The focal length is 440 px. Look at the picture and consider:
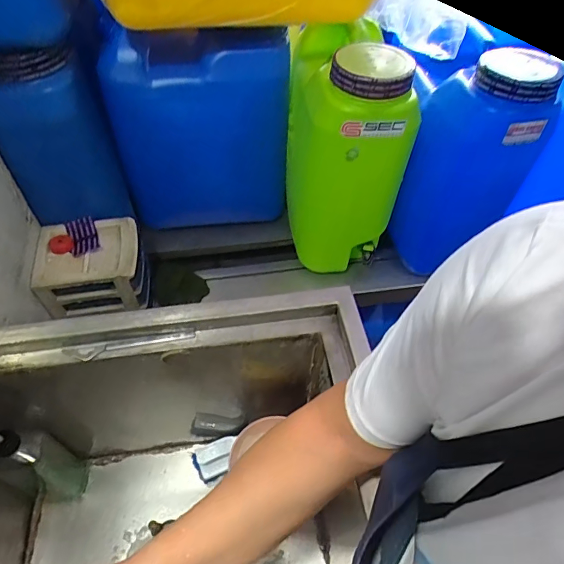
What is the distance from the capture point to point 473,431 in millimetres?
233

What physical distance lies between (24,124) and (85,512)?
69.0 cm

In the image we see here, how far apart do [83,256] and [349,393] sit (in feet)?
1.90

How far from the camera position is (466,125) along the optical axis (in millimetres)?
695

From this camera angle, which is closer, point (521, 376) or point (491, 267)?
point (521, 376)

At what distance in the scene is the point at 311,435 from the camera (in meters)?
0.38

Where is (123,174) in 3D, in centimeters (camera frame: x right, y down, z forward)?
(-32.8, -22.1, 90.3)

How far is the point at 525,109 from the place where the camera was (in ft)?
2.13

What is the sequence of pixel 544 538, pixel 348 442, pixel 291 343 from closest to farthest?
pixel 544 538, pixel 348 442, pixel 291 343

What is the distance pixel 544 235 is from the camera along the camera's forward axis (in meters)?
0.21

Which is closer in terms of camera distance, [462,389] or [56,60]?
[462,389]

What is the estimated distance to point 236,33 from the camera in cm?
69.4

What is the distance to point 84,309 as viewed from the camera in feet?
2.63

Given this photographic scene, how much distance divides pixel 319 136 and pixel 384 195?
0.26m

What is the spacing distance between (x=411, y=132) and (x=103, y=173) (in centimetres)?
56.3

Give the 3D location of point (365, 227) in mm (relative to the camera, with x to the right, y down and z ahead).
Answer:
(174, -114, 909)

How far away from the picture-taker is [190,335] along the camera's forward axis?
0.59 m

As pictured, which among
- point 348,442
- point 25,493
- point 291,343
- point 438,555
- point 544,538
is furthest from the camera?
point 25,493

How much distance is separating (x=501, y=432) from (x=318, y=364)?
0.42 m

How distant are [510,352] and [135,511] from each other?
31.99 inches

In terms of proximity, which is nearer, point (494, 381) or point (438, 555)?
point (494, 381)

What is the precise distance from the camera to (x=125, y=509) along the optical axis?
81.6 cm

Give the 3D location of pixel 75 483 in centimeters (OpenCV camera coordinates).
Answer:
(-38.7, 37.8, 82.2)
